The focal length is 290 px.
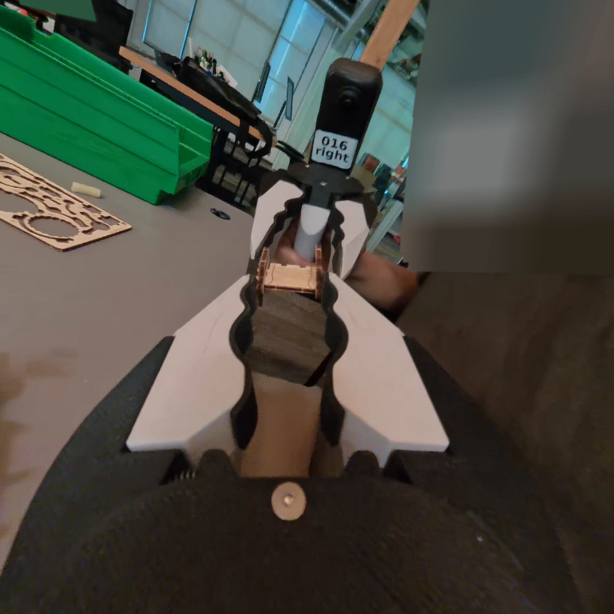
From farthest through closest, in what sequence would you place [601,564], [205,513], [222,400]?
1. [601,564]
2. [222,400]
3. [205,513]

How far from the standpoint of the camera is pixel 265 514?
0.049 meters

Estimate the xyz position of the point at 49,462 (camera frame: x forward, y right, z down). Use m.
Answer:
(0.123, -0.116, 0.069)

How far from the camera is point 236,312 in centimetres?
10.3

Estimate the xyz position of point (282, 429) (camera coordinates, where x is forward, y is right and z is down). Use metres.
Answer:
(0.208, -0.020, 0.088)

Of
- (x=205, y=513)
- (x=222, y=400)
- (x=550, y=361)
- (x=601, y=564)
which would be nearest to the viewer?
(x=205, y=513)

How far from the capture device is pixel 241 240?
435 mm

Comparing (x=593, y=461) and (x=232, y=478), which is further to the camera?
(x=593, y=461)

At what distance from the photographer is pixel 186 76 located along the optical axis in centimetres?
127.2

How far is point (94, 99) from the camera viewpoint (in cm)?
29.6

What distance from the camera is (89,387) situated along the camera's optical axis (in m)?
0.156

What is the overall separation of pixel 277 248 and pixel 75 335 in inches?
6.89

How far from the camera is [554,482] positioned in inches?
6.07

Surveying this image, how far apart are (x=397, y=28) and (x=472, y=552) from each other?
9.827ft

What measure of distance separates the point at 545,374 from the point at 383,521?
181mm

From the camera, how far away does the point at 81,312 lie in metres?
0.190

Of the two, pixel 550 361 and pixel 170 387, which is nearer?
pixel 170 387

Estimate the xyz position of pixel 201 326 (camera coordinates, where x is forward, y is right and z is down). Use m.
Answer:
(0.095, -0.036, 0.007)

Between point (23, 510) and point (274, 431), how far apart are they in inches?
5.10

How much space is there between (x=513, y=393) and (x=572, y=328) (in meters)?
0.050

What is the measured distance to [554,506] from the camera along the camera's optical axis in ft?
0.495
